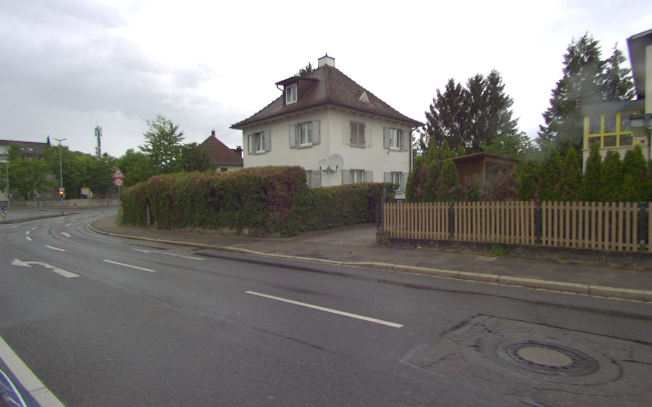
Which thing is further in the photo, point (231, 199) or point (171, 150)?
point (171, 150)

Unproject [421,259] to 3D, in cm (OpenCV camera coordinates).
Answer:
(221, 126, 890)

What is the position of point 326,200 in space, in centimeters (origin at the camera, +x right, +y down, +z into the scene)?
(1, -9, 1555)

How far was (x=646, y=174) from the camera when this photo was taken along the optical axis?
26.6 ft

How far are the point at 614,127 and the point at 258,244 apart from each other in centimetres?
2231

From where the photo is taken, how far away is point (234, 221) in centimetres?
1564

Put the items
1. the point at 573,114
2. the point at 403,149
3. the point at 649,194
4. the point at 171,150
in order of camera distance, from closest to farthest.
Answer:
1. the point at 649,194
2. the point at 403,149
3. the point at 171,150
4. the point at 573,114

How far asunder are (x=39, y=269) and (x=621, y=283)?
40.2 feet

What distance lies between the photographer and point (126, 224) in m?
28.8

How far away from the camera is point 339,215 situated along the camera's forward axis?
16387mm

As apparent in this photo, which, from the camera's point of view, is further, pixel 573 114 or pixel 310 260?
pixel 573 114

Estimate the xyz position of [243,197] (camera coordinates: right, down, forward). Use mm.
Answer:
(-3161, -227, 14761)

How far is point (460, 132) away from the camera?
46858 mm

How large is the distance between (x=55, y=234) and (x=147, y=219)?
6.66 metres

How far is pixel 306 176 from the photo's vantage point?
14467 mm

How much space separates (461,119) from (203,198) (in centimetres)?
3792

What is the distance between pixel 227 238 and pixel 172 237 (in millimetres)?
3505

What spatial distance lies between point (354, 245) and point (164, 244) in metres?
8.10

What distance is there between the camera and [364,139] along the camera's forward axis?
873 inches

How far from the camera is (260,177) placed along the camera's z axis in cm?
1395

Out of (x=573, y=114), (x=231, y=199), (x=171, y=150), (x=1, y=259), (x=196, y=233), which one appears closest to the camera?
(x=1, y=259)

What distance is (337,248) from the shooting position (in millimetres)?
11439

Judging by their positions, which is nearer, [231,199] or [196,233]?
[231,199]
